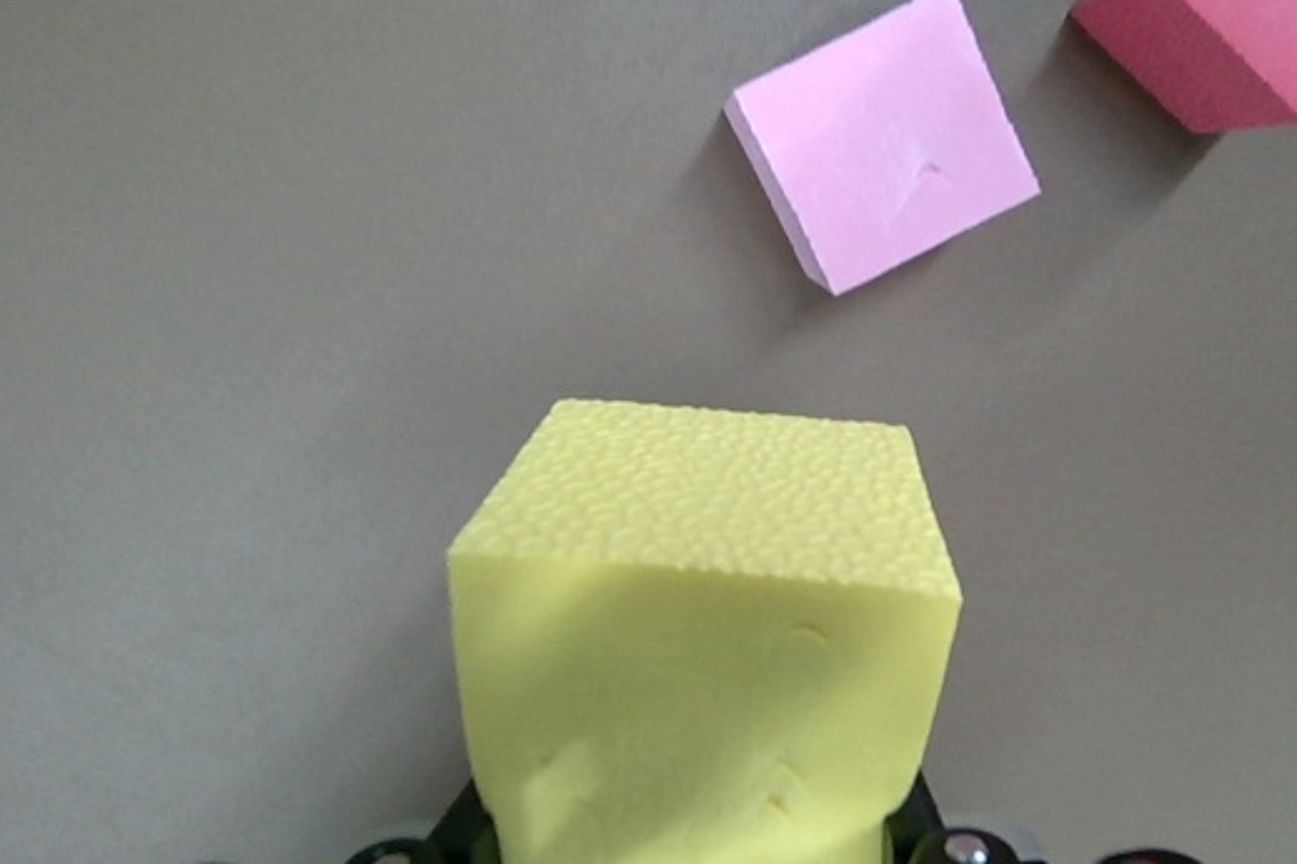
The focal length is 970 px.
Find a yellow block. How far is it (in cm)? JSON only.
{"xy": [707, 599], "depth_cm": 11.5}
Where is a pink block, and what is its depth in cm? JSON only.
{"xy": [880, 144], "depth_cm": 25.4}
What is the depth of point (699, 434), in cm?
15.8
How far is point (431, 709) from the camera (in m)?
0.337
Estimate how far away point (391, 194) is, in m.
0.298
